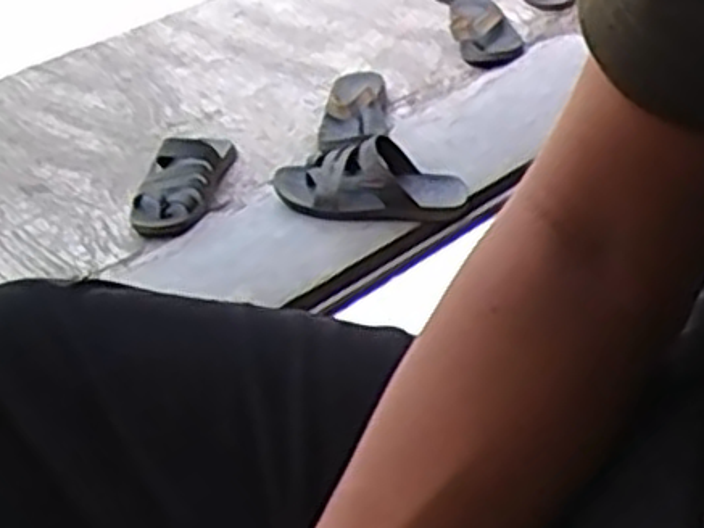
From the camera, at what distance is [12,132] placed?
1.56m

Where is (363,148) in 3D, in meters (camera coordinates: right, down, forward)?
(0.016, -0.161, 1.393)

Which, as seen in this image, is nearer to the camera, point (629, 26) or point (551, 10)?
point (629, 26)

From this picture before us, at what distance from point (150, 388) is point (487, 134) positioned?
115.8 cm

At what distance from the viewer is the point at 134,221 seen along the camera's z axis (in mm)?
1387

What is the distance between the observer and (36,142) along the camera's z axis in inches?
61.01

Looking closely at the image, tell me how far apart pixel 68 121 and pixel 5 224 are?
0.28 meters

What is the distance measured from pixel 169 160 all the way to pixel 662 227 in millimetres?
1156

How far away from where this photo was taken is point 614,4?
0.959ft

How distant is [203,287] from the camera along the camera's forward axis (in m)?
1.29

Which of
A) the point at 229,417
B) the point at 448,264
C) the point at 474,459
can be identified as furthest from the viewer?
the point at 448,264

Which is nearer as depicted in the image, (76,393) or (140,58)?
(76,393)

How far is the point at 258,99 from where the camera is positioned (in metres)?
1.67

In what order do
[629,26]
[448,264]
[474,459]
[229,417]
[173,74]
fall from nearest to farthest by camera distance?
[629,26]
[474,459]
[229,417]
[448,264]
[173,74]

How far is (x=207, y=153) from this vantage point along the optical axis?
1.44 meters

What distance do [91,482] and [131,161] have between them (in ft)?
3.71

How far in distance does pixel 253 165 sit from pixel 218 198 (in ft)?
0.35

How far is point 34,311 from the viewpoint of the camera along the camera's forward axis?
1.618 feet

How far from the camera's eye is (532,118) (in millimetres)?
1579

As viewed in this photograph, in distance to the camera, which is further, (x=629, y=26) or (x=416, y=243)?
(x=416, y=243)

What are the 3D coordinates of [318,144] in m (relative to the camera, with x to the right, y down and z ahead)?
(-0.052, -0.185, 1.535)

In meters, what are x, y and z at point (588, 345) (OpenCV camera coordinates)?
(0.077, 0.027, 0.329)

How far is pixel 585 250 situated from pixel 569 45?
4.892 ft
